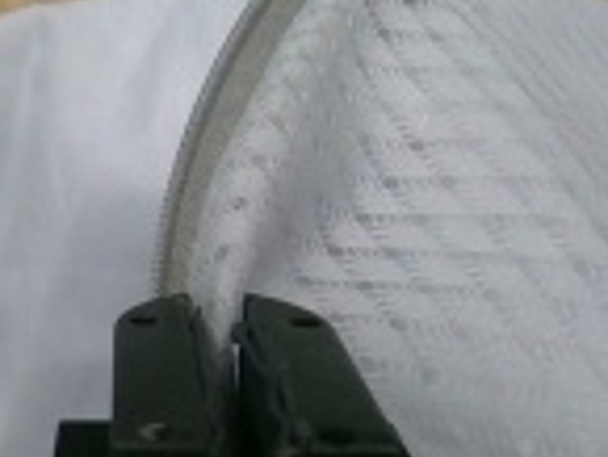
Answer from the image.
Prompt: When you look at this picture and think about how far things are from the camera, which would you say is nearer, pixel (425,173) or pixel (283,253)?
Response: pixel (283,253)

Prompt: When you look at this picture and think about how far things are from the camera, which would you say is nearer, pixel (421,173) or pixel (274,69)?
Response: pixel (274,69)

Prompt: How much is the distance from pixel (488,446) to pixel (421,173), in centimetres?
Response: 4.4 cm

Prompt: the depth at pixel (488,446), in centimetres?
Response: 14.9 cm

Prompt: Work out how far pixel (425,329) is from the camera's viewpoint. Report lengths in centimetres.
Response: 14.6 cm

